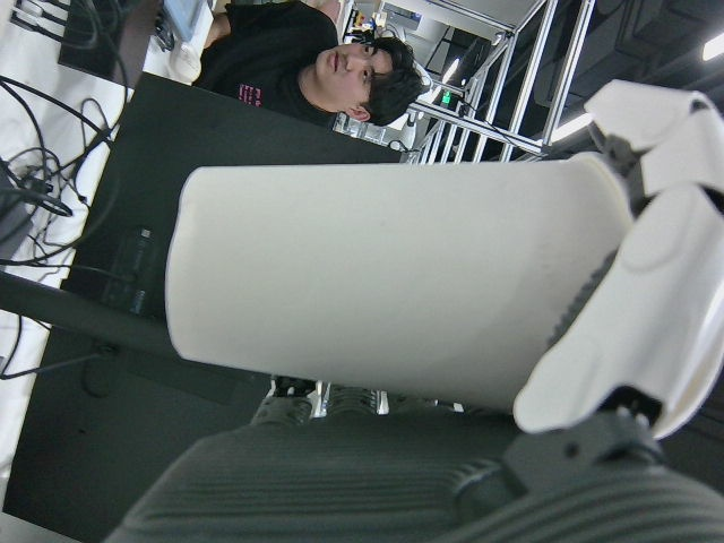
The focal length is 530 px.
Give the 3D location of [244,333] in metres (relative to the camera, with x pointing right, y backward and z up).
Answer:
(-0.030, -0.133, -0.015)

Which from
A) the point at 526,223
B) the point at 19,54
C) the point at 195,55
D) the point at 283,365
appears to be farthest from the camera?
the point at 195,55

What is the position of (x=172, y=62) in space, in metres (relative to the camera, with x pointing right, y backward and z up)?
(-0.347, -0.951, 0.386)

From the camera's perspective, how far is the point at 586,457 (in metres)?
0.073

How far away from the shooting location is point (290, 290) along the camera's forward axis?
125mm

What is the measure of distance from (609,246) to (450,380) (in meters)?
0.047

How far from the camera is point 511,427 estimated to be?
3.80 inches

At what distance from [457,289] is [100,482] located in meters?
0.607

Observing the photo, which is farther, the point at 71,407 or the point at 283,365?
the point at 71,407

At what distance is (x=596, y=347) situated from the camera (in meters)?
0.083

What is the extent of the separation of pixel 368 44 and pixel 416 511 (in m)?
1.375

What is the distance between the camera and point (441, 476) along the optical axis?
0.269ft

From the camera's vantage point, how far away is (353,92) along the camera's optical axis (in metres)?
1.294

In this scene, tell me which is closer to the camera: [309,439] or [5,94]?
[309,439]

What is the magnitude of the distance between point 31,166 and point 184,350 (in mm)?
592

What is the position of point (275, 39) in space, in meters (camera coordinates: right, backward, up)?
(-0.226, -1.346, 0.606)

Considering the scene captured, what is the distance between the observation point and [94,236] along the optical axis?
58.5 centimetres

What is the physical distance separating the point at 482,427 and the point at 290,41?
142.0 cm

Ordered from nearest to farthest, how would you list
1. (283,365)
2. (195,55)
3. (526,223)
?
(526,223)
(283,365)
(195,55)

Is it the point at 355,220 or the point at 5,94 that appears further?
the point at 5,94

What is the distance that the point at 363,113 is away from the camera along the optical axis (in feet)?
4.444

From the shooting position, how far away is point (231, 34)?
4.467 feet

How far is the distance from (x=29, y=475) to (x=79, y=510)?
0.229 feet
